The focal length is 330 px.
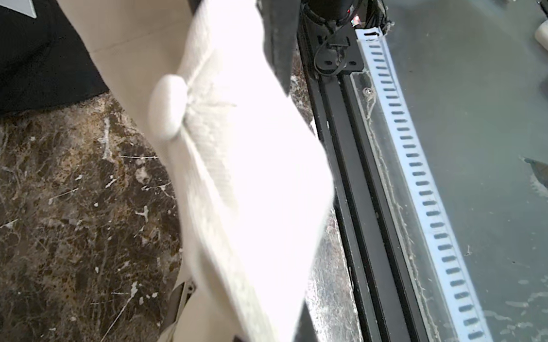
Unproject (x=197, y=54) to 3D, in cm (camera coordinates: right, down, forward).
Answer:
(-1.7, -2.5, 7.1)

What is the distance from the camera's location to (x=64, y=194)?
0.291m

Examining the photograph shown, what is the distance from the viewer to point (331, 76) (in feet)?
1.325

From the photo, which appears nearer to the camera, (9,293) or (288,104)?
(288,104)

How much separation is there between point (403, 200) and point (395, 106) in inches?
4.55

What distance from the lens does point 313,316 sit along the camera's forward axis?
0.310 meters

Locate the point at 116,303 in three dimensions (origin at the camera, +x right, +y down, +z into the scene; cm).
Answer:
(-12.6, 9.7, 27.6)

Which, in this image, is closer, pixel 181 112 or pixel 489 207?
pixel 181 112

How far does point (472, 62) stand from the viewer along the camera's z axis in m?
0.477

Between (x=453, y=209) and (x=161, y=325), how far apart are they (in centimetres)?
31.9

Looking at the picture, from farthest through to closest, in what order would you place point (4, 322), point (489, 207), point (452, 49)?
point (452, 49)
point (489, 207)
point (4, 322)

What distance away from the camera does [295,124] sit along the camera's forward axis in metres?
0.081

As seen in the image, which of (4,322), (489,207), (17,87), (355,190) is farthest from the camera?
(489,207)

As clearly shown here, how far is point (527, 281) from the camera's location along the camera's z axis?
37.0cm

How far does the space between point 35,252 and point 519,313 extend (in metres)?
0.458

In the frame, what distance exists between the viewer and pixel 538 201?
0.413 m

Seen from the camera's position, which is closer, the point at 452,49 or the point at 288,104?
the point at 288,104

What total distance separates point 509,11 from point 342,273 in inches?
21.47

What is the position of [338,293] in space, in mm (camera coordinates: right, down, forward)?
(60, 105, 321)

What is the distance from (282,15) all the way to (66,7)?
0.069 m

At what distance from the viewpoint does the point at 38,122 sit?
1.001 ft

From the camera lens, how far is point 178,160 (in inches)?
2.81

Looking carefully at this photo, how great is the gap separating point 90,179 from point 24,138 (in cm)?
7.1
